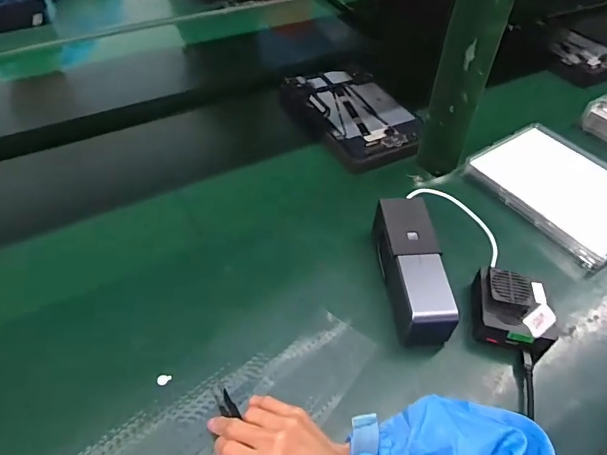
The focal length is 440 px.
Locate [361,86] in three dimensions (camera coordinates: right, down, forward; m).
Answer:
(0.100, -0.240, 0.742)

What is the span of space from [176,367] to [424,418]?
0.772 feet

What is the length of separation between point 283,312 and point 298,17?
790mm

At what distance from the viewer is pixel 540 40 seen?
0.97 metres

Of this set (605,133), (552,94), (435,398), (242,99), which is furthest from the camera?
(242,99)

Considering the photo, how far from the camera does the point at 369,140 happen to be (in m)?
0.65

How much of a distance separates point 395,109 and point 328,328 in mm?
395

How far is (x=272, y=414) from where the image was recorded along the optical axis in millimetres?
347

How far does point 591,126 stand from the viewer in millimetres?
677

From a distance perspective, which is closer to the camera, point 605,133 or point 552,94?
point 605,133

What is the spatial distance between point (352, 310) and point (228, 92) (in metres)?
0.56

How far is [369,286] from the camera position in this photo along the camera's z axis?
0.49 m

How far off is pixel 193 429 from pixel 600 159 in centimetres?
64.8

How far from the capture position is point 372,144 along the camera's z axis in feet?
2.09

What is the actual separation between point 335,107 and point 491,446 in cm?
53.6

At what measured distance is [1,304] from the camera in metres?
0.47

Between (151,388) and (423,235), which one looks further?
(423,235)

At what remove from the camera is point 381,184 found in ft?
1.98

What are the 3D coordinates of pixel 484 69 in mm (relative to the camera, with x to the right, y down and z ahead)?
(212, -185, 506)

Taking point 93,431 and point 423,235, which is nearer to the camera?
point 93,431

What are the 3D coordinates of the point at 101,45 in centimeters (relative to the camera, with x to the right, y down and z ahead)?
(-52.0, -46.9, 114.0)

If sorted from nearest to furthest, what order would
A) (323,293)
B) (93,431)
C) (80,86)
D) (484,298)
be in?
(93,431), (484,298), (323,293), (80,86)

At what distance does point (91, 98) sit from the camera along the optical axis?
3.908 ft
